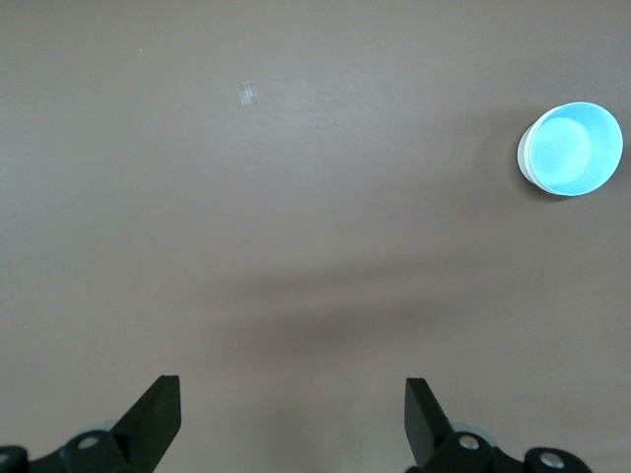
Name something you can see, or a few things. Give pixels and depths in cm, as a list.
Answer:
- blue bowl (574, 145): 53.0 cm
- white bowl (524, 158): 52.1 cm

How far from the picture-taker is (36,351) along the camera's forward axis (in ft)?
2.01

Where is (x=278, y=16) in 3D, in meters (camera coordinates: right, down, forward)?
(-0.055, -0.309, 0.521)

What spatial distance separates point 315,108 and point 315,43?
8.7cm

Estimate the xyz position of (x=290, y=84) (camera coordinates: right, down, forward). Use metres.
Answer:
(-0.040, -0.220, 0.536)

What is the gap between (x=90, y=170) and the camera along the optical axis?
0.56 m

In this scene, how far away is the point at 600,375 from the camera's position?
0.60 meters

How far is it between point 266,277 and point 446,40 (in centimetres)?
42.2

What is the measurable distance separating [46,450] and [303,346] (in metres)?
0.47

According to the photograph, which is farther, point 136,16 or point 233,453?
point 233,453

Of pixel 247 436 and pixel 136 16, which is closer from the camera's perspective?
pixel 136 16

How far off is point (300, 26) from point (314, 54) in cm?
4.2

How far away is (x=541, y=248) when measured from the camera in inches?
22.33

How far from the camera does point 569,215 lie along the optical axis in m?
0.56

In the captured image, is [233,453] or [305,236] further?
[233,453]

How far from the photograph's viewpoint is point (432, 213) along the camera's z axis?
0.56 m

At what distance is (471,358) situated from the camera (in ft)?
1.96

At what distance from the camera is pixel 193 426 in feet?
2.06
